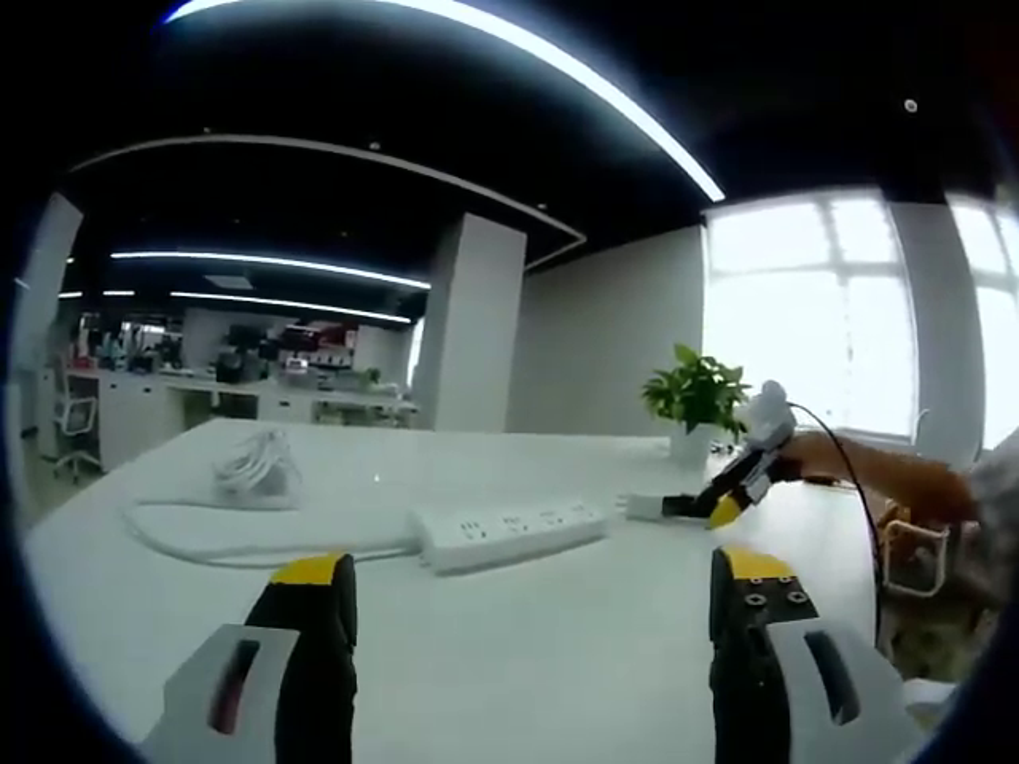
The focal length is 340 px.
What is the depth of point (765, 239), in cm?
185.8
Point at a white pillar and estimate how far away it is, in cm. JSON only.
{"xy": [462, 381], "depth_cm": 291.7}
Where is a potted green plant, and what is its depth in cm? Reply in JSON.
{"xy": [698, 393], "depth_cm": 91.5}
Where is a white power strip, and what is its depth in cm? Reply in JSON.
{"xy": [472, 540], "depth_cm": 26.9}
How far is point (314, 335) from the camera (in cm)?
417.3
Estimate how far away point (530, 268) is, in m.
3.98
